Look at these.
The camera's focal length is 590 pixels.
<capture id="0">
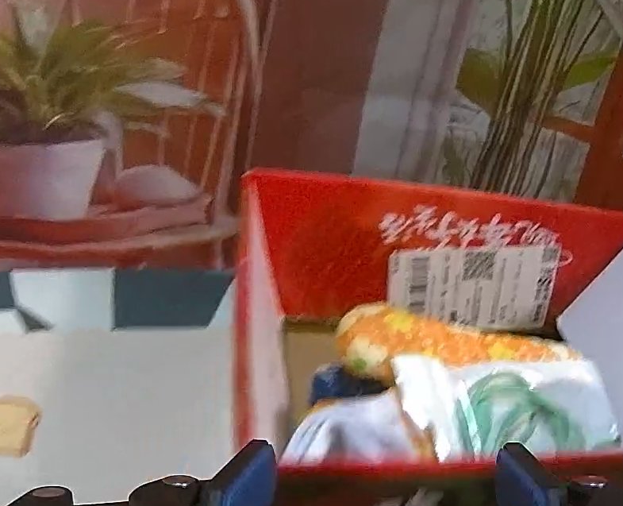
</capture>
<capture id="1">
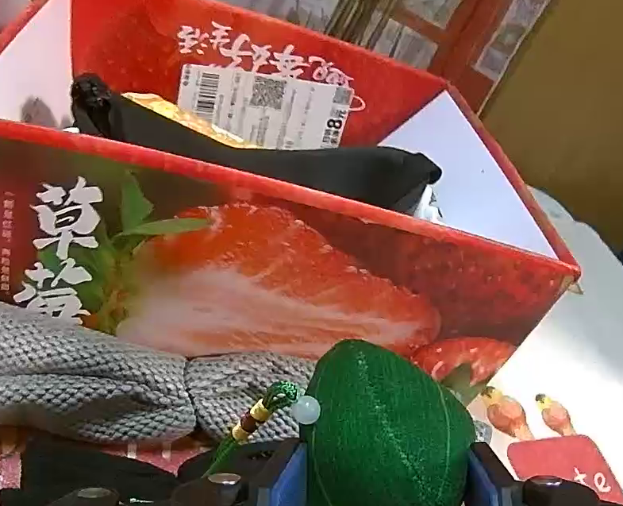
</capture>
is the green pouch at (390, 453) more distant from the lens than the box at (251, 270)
No

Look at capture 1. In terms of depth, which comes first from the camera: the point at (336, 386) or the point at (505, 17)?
That's the point at (336, 386).

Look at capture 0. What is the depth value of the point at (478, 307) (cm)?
It's about 43.9 cm away.

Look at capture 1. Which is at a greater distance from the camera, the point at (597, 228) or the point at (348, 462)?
That's the point at (597, 228).

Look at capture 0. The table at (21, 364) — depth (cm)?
I'd estimate 38.4 cm.

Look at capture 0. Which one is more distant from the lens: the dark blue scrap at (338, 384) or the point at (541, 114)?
The point at (541, 114), by depth.

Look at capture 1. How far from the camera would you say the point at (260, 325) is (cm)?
It's about 27.7 cm away.

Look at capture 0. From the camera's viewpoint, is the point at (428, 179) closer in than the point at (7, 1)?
No

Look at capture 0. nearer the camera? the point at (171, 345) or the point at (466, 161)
That's the point at (171, 345).

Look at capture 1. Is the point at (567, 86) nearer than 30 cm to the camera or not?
No

